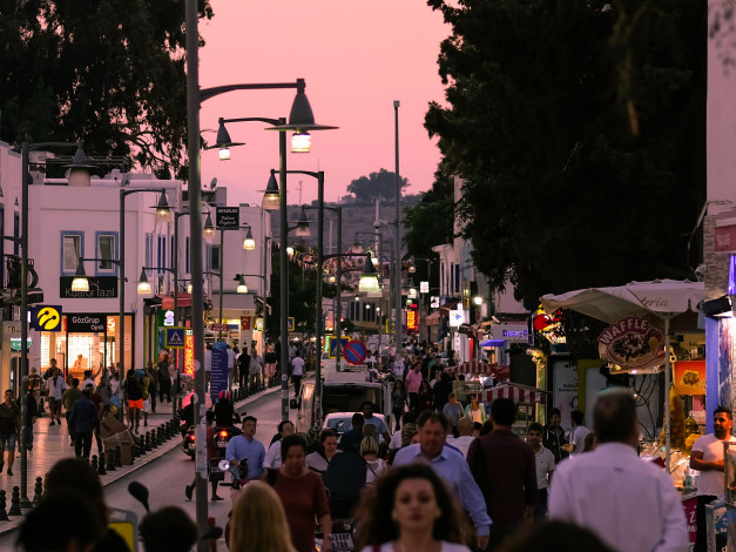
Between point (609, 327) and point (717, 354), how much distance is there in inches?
167

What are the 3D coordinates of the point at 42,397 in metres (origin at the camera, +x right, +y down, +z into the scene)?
(-10.01, 3.74, 67.77)

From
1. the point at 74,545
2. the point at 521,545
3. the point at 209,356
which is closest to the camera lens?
the point at 521,545

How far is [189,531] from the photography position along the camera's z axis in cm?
878

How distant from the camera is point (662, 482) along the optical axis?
9763mm

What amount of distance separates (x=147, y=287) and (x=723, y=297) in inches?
2020

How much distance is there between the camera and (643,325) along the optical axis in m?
32.0

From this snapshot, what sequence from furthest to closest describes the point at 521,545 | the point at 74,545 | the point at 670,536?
the point at 670,536, the point at 74,545, the point at 521,545

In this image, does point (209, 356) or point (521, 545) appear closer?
point (521, 545)

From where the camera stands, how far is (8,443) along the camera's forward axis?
45.2 meters

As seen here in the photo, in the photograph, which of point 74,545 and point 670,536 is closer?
point 74,545

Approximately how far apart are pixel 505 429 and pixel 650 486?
24.8 ft

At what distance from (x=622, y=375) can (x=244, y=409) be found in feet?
119

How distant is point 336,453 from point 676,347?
11.6m

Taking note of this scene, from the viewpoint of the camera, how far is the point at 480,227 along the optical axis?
44.4 m

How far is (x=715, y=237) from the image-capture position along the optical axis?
29.9 meters

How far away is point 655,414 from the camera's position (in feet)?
121

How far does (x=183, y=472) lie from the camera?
47.2 metres

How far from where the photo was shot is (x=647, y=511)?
9631 mm

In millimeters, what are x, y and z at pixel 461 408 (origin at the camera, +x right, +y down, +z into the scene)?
(1767, 2490, 42025)

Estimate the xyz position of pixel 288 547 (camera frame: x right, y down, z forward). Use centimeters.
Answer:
(-34, 114, 929)

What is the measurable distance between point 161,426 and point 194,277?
34.4 m
